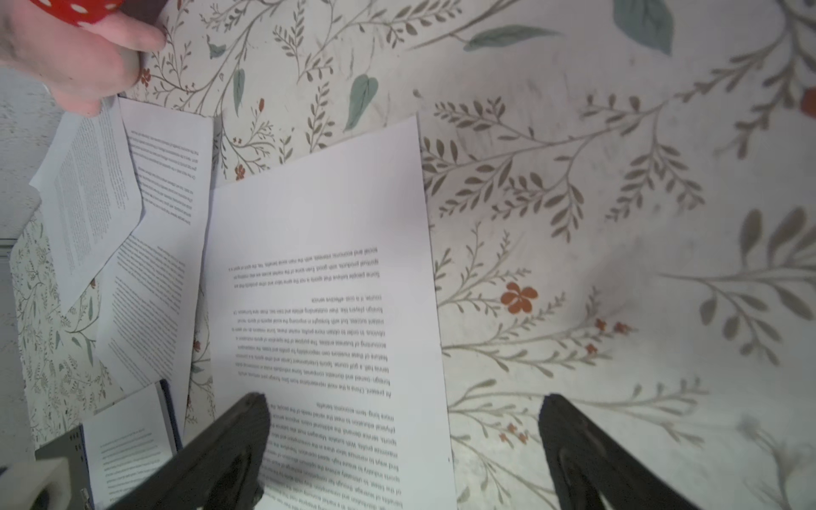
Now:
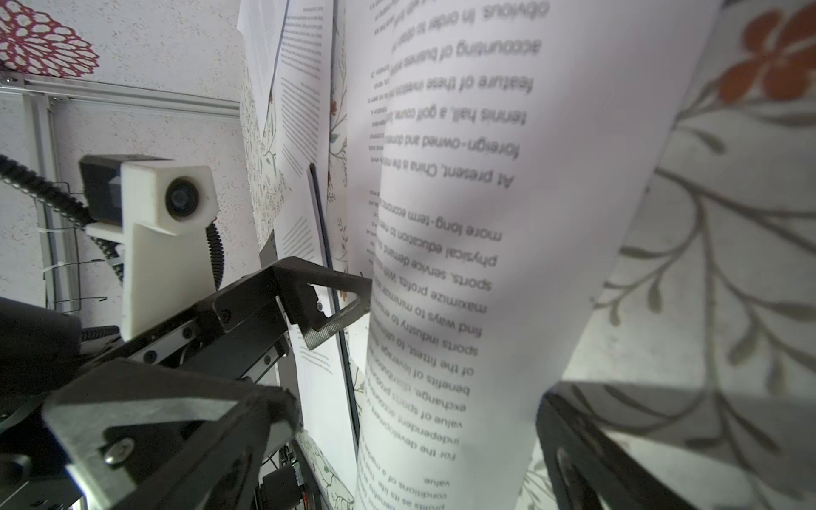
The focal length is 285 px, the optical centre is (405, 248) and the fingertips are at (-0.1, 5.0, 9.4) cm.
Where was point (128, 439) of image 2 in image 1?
out of view
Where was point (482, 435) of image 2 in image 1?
out of view
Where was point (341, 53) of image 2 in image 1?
[206, 310]
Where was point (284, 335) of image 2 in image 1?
out of view
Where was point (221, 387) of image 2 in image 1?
out of view
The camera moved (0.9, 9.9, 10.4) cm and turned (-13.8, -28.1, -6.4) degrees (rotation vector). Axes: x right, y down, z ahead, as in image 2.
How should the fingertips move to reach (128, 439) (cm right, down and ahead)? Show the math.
In image 1: out of view, so can't triangulate
Depth by eye ≈ 10.5 cm
Right of the camera ≈ -10.3 cm
Down from the camera ≈ 6.6 cm
Offset = (right, down, depth) - fingertips = (-10.3, 6.6, 10.5) - (-0.1, 5.0, 9.4) = (-10.2, 1.6, 1.1) cm
Would closing now pinch that exact spot? no
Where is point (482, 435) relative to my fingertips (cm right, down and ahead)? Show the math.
In image 1: out of view, so can't triangulate
Depth by eye ≈ 9.6 cm
Right of the camera ≈ 2.6 cm
Down from the camera ≈ 5.9 cm
Offset = (right, down, depth) - fingertips = (2.6, 5.9, 9.6) - (-0.1, 5.0, 9.4) = (2.7, 0.9, 0.2) cm
Would closing now pinch that exact spot? maybe
